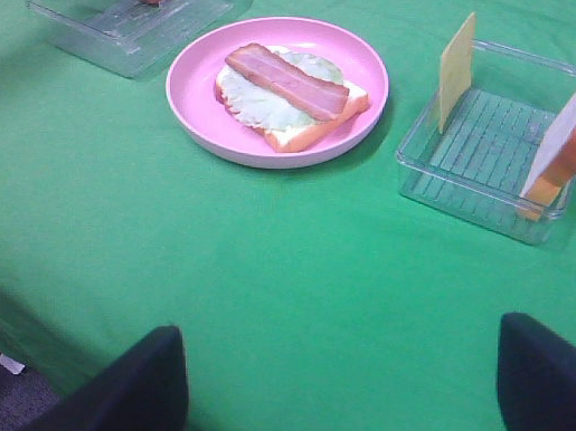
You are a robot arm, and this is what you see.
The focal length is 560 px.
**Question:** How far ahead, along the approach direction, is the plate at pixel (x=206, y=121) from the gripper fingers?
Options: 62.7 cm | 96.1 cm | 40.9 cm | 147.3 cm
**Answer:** 40.9 cm

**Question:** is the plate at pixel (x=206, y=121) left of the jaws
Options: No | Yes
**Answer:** Yes

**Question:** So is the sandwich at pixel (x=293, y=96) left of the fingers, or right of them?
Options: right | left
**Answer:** left

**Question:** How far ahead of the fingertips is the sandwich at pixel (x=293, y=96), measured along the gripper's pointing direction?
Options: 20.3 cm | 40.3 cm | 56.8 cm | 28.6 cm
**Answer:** 40.3 cm

